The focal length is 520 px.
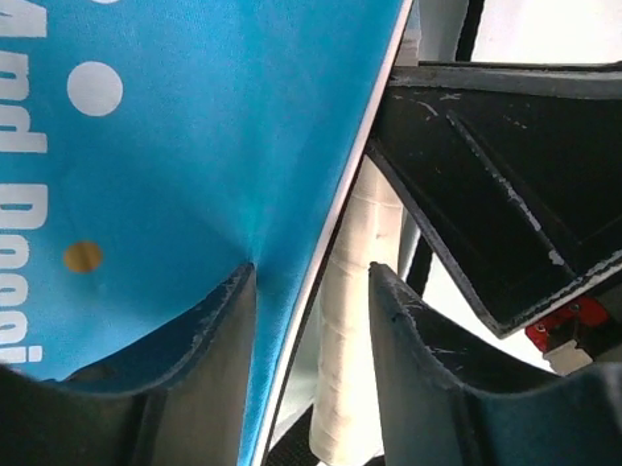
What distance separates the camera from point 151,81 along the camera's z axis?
0.388 ft

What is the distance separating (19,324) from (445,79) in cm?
11.8

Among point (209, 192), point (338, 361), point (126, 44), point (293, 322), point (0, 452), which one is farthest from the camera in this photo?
point (338, 361)

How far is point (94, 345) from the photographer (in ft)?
0.43

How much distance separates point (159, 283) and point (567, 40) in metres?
0.21

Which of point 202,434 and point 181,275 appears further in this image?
point 181,275

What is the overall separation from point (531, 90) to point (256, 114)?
0.219 feet

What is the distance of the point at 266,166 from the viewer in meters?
0.14

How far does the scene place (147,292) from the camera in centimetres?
13.5

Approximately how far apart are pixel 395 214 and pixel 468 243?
3.4 centimetres

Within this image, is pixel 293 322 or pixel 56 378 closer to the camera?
pixel 56 378

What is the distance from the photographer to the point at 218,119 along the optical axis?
0.423 feet

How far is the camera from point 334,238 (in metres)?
0.15

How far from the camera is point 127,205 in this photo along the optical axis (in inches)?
4.94

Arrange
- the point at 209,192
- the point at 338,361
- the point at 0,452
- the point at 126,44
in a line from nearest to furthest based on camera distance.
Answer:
1. the point at 0,452
2. the point at 126,44
3. the point at 209,192
4. the point at 338,361

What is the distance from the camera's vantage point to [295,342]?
6.28 inches

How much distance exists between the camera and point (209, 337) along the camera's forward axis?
95mm

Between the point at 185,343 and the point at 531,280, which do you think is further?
the point at 531,280

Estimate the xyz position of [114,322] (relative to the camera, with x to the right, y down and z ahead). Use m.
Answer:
(-0.051, 0.023, 0.133)

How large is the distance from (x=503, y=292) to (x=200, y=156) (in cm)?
8.2

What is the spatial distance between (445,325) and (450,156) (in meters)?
0.05

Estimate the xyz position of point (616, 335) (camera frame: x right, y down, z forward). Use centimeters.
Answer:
(7.0, 2.3, 11.7)

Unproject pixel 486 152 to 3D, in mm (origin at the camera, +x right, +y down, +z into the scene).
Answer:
(43, -20, 125)
